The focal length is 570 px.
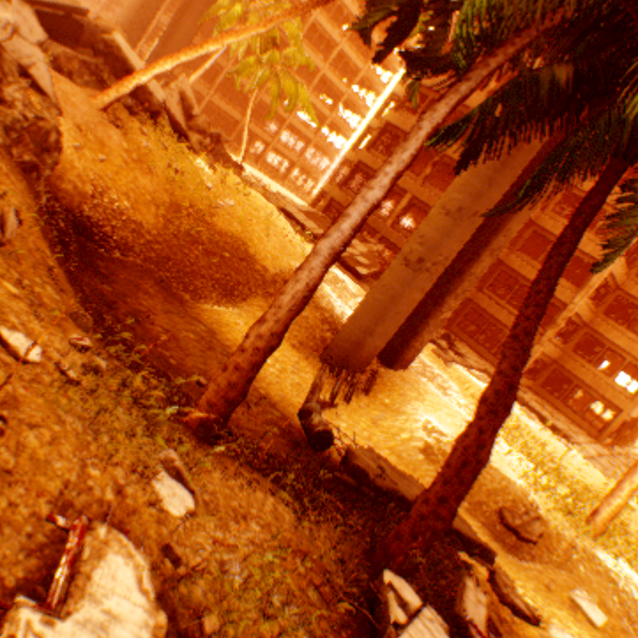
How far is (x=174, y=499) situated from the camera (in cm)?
499

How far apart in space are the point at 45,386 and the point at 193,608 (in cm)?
222

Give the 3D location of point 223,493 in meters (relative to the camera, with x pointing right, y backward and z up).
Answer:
(-1.00, -5.90, -1.76)

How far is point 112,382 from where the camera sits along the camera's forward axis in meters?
6.16

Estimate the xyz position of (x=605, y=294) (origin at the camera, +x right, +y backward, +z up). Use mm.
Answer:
(17907, -36811, 1748)

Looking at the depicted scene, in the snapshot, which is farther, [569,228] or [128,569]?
[569,228]

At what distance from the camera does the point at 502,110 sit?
858 centimetres

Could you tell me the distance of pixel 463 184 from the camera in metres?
17.8

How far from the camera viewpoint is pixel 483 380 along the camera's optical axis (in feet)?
90.0

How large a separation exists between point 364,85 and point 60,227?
184 feet

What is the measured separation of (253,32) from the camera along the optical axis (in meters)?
14.6

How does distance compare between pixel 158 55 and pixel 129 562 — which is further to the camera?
pixel 158 55

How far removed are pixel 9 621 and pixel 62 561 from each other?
22.2 inches

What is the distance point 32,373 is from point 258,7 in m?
34.6

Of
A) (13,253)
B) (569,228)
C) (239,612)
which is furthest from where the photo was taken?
(569,228)

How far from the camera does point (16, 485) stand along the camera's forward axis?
12.9 ft

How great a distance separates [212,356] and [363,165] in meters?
26.1

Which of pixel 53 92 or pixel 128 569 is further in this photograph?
pixel 53 92

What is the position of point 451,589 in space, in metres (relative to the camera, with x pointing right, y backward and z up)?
(1.98, -9.10, -4.06)

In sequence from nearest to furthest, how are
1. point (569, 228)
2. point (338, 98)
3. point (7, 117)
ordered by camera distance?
point (569, 228) → point (7, 117) → point (338, 98)

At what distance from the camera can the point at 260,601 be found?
15.6 ft

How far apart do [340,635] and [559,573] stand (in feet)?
39.5

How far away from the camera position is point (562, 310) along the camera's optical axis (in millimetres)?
33598
